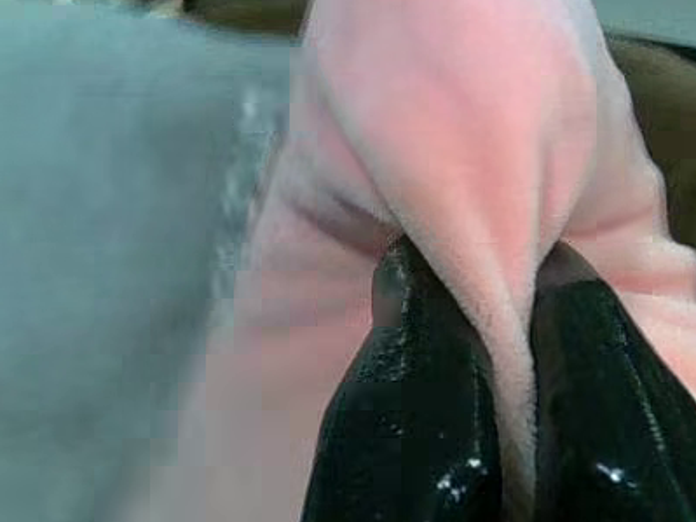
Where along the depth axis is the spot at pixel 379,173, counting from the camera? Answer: 0.084 m
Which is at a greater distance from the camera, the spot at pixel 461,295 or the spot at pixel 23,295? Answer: The spot at pixel 23,295
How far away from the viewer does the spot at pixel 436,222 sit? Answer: 0.074 m
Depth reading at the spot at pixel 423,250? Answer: 0.076 m
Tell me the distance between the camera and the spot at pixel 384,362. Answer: 0.066 m
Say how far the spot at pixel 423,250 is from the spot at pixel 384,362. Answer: 0.016 m
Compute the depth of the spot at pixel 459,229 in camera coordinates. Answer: 0.073 m
